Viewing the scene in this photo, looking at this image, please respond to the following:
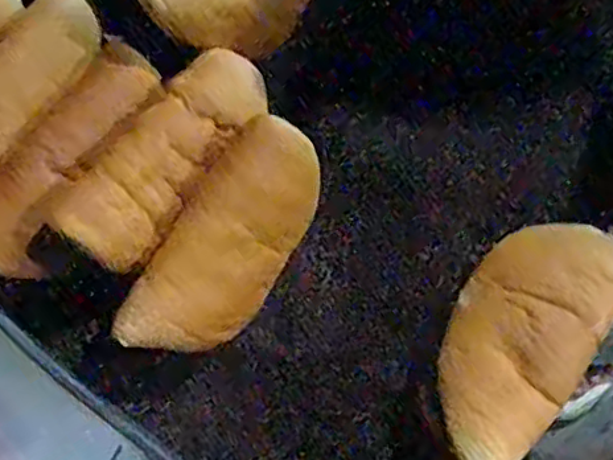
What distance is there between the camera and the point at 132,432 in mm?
430

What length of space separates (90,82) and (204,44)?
68 millimetres

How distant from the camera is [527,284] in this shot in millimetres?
391

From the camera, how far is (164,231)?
408mm

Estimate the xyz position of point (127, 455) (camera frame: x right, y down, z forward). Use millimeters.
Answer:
(-101, 128, 428)

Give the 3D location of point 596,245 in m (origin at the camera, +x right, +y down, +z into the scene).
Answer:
(0.155, 0.008, 0.399)

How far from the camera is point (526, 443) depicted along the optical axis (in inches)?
14.73

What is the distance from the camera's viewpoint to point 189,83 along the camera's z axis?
0.423m

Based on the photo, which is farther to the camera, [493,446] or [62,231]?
[62,231]

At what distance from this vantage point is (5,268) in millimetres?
410

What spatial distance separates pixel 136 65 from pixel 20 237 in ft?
0.378

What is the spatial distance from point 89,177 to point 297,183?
0.114 m

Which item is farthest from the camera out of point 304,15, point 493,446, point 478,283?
point 304,15

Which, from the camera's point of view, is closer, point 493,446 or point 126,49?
point 493,446

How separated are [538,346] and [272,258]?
150 mm

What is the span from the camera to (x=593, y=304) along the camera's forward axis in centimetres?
39.2

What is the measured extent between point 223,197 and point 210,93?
0.195 feet

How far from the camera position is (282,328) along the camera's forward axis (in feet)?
1.474

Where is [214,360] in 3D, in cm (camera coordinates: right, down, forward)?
(-5.4, 7.7, 44.5)

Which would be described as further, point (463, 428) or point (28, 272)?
point (28, 272)

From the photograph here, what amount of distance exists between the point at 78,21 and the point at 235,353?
0.212 metres

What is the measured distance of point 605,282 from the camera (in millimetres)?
395

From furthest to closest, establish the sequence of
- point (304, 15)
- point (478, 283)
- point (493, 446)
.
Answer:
point (304, 15) → point (478, 283) → point (493, 446)
